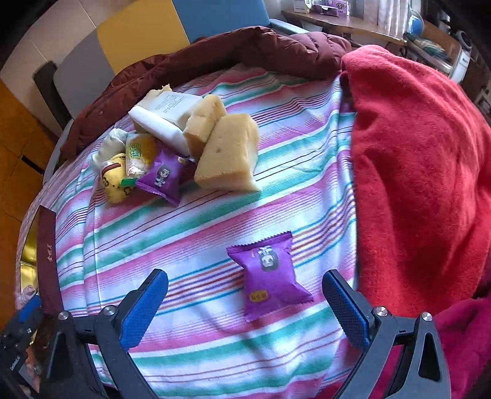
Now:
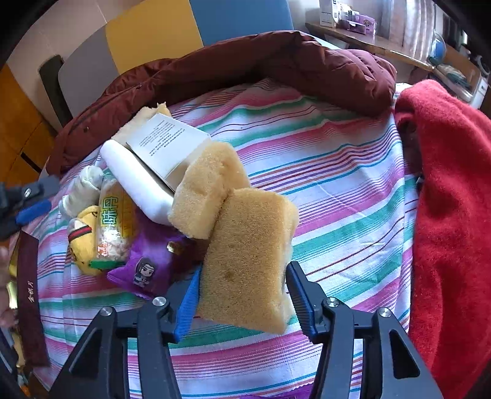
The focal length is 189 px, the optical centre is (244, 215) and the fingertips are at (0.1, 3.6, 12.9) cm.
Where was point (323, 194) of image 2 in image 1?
[278, 126]
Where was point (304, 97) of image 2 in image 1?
[268, 72]
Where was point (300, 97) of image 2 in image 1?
[265, 73]
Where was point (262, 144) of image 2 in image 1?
[237, 104]
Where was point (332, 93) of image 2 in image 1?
[286, 66]
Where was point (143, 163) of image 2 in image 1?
[160, 116]
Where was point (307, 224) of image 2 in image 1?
[267, 143]
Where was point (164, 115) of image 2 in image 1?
[170, 91]
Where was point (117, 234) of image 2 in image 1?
[141, 162]
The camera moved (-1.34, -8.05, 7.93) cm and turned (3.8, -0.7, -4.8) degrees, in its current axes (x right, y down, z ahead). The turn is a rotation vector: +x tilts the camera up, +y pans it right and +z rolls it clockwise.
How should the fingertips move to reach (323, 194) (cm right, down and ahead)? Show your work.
Same point in image 1: (278, 126)
Lens distortion: too large to triangulate
Depth by eye ~ 16.0 cm
Right of the camera ~ 7.1 cm
Down from the camera ~ -1.9 cm
Offset = (right, down, depth) - fingertips = (7.1, -1.9, 16.0) - (0.1, 3.6, 12.9) = (7.0, -5.5, 3.1) cm
Would closing now pinch that exact spot? no
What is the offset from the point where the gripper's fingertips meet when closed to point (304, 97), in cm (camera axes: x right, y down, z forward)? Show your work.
Same point in image 1: (268, 72)
Lens distortion: noticeable, but triangulation still works here
With the camera's turn undone = (268, 72) rotated by (-3.8, 0.7, 4.8) degrees = (280, 93)
Parallax in x = 280 - 304 = -24 px
Pixels from centre = 280 - 244 = 36 px
Depth = (focal length * move right - pixels from centre * move ahead) / parallax = (189 * (-1.34) - 36 * 7.93) / (-24) = (-253.26 - 285.48) / (-24) = -538.74 / (-24) = 22.4 cm
Right of the camera ~ 8.6 cm
Down from the camera ~ -17.0 cm
Offset = (right, down, depth) - fingertips = (8.6, -17.0, 22.4) - (0.1, 3.6, 12.9) = (8.5, -20.6, 9.5) cm
Would closing now pinch that exact spot? no
